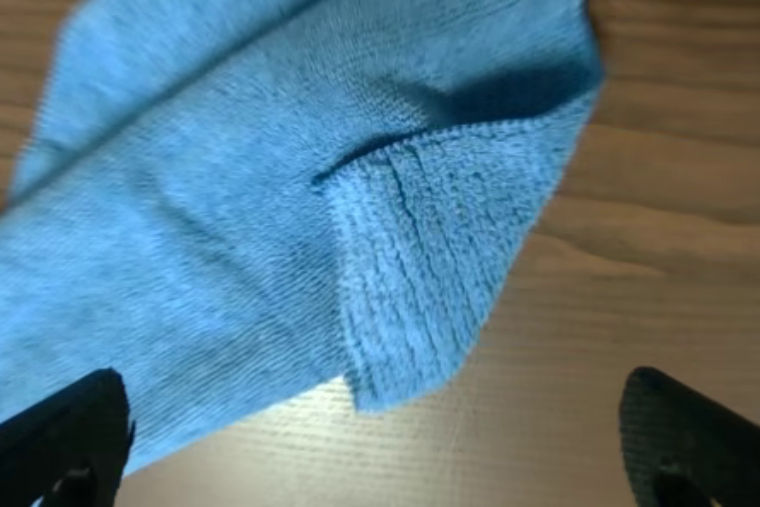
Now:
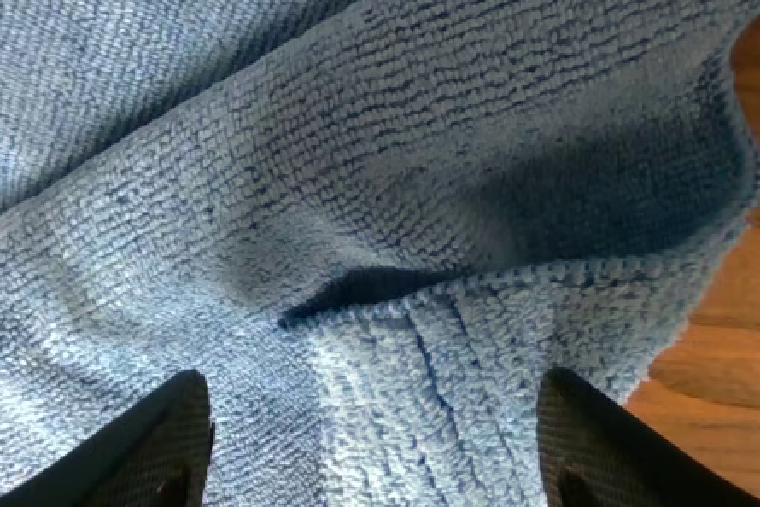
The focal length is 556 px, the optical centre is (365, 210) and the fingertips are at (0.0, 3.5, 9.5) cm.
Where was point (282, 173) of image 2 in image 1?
[317, 68]
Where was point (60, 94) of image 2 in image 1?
[185, 39]
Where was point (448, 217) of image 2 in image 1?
[412, 99]
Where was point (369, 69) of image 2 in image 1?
[364, 12]
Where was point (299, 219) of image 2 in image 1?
[325, 97]
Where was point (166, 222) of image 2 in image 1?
[249, 104]
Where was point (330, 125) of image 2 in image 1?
[343, 40]
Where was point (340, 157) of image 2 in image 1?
[348, 57]
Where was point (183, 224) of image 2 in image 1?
[259, 104]
